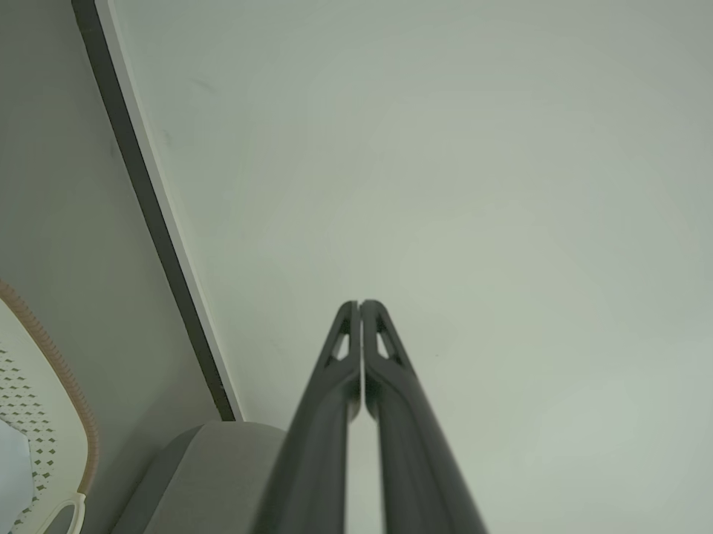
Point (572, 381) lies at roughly 34 in from the camera.
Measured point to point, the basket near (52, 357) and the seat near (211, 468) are 15 in apart.
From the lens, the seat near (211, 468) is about 25 in away.
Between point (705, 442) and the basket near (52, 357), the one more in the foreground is the basket near (52, 357).
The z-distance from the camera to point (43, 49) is 21 in.
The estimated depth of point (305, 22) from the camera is 23 in.
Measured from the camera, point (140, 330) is 28 in away.
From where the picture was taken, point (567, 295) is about 30 in away.
